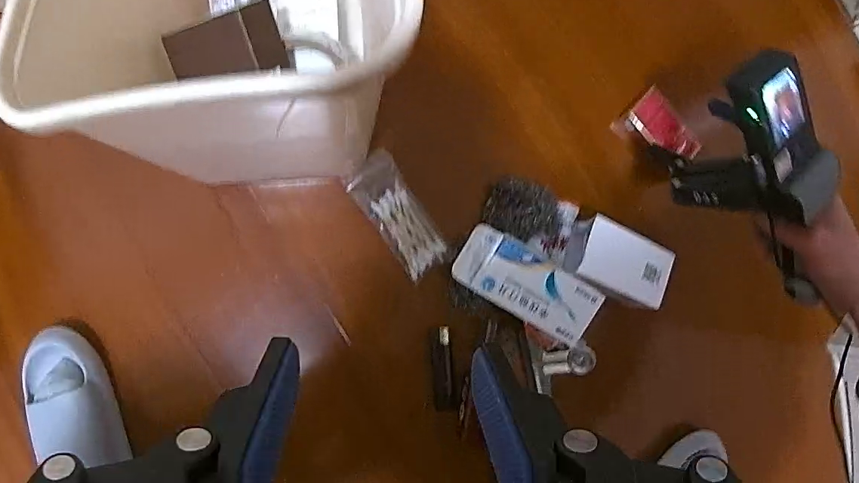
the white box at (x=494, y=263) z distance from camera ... 37.1cm.
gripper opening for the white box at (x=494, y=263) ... 5.4cm.
